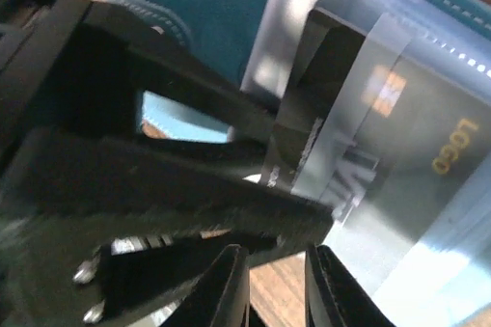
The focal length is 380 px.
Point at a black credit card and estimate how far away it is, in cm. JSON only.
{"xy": [423, 135], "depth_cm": 8.9}
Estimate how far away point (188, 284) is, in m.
0.10
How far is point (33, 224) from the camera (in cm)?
6.3
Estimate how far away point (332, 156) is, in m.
0.11
